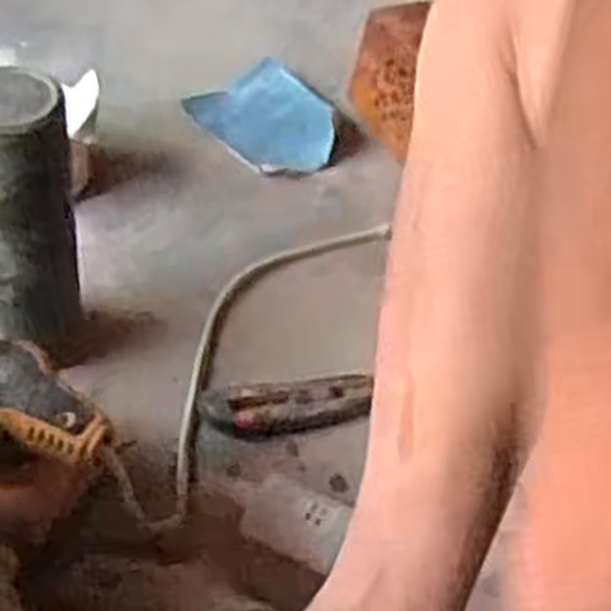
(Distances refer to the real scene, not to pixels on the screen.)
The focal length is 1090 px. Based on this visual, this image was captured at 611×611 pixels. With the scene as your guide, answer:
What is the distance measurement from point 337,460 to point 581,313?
404 mm

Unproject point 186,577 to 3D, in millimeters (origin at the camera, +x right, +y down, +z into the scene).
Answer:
(-72, 164, 641)

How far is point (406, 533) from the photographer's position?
19.73 inches

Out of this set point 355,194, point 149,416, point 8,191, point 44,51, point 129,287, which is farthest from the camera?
point 44,51

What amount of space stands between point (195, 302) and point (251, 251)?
0.262 ft

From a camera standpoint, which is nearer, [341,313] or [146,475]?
[146,475]

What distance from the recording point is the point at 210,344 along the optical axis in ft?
2.668

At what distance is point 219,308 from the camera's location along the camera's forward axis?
83.8cm

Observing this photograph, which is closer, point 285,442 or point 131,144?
point 285,442

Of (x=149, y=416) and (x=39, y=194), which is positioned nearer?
(x=39, y=194)

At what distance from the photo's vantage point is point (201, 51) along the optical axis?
3.650ft

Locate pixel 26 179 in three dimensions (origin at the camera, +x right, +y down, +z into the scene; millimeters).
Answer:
(-168, -75, 655)

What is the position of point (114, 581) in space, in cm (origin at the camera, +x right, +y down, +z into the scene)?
(-11.0, 15.9, 60.8)

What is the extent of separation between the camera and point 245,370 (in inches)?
31.52

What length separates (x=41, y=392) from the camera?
59.9cm

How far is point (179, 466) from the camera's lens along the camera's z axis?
71.7 cm

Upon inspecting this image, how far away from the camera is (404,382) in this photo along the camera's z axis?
0.513 m

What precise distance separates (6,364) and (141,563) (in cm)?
14.4

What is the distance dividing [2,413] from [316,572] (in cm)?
21.8

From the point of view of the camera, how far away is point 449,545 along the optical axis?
1.630 feet

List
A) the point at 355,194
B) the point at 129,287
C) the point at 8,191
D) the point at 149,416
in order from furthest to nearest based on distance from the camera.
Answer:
the point at 355,194, the point at 129,287, the point at 149,416, the point at 8,191

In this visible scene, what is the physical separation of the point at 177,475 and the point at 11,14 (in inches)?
23.01

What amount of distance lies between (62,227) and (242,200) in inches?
10.18
